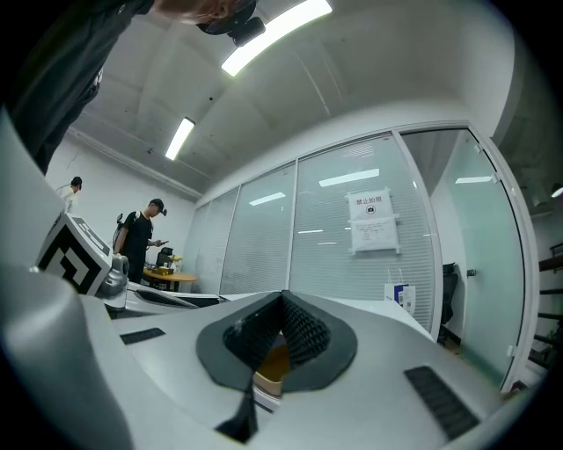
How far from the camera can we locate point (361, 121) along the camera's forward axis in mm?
1129

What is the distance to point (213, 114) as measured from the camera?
197.6cm

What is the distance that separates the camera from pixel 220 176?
2.881 meters

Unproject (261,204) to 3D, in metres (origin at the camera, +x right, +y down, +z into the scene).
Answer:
(-0.253, -0.268, 1.629)

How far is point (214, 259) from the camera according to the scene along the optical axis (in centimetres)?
191.8

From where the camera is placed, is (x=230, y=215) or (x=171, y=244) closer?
(x=230, y=215)

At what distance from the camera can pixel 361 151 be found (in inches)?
41.13

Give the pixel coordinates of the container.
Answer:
[274,362]

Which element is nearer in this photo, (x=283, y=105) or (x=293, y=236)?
(x=293, y=236)

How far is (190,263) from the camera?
99.00 inches

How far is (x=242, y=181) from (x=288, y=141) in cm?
97.3

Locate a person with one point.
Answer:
(141, 237)

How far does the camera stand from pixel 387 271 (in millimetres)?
694

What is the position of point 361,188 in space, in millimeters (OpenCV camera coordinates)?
(632, -300, 957)

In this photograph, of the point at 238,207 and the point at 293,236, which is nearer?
the point at 293,236

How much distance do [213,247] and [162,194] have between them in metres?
2.501

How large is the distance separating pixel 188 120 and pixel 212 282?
247.5cm

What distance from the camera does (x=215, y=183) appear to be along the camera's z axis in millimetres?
2957

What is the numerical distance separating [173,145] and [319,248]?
9.557 ft
